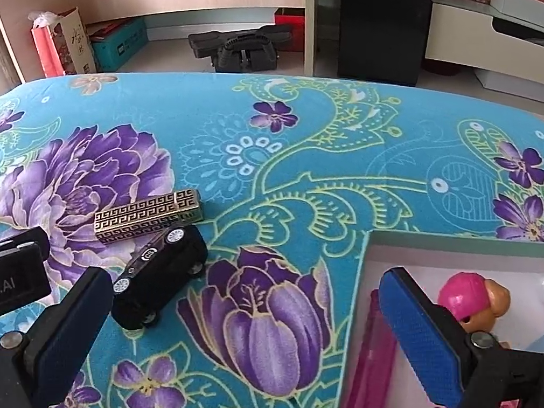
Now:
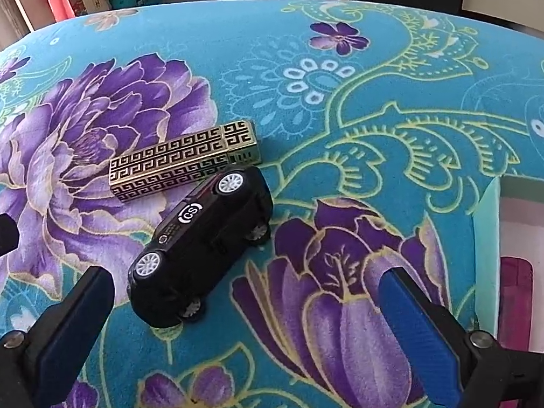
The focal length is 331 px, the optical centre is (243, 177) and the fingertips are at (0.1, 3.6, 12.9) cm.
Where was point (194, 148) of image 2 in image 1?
[155, 208]
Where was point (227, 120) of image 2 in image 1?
[180, 187]
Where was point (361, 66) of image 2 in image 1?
[288, 142]
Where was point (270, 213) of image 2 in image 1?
[205, 256]
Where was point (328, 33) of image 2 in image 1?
[266, 112]
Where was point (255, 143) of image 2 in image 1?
[198, 206]
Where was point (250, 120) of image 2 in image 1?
[196, 188]
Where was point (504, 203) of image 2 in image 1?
[385, 251]
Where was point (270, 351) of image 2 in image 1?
[201, 348]
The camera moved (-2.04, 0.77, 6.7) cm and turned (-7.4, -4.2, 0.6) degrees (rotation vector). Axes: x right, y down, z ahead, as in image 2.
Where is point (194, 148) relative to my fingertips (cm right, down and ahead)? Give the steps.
Match in image 1: (155, 208)
Lens distortion: too large to triangulate
Depth by eye ≈ 16.3 cm
Right of the camera = (x − centre x) × depth ÷ focal length = (194 − 243) × 16.3 ÷ 331 = -2.4 cm
Down from the camera = (y − centre y) × depth ÷ focal length = (148 − 177) × 16.3 ÷ 331 = -1.4 cm
From the fingertips = (right, down, depth) − fingertips = (-2.4, -1.4, 16.3) − (0.1, 3.6, 12.9) = (-2.5, -5.0, 3.4) cm
Would closing now pinch that exact spot? no
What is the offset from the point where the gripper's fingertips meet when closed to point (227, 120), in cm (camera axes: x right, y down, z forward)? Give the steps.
Match in image 1: (180, 187)
Lens distortion: small
Without the rotation = (180, 187) rotated by (7.4, 4.2, -0.6) degrees = (205, 145)
Disparity in y = 145 − 120 = 25 px
Pixels from centre = 145 − 177 = -32 px
Depth = (focal length × move down − pixels from centre × move ahead) ÷ disparity = (331 × 0.77 − (-32) × 6.7) ÷ 25 = (254.87 − (-214.4)) ÷ 25 = 469.27 ÷ 25 = 18.8 cm
Right of the camera = (x − centre x) × depth ÷ focal length = (227 − 243) × 18.8 ÷ 331 = -0.9 cm
Down from the camera = (y − centre y) × depth ÷ focal length = (120 − 177) × 18.8 ÷ 331 = -3.2 cm
From the fingertips = (right, down, depth) − fingertips = (-0.9, -3.2, 18.8) − (0.1, 3.6, 12.9) = (-1.0, -6.8, 5.9) cm
Would closing now pinch that exact spot? no
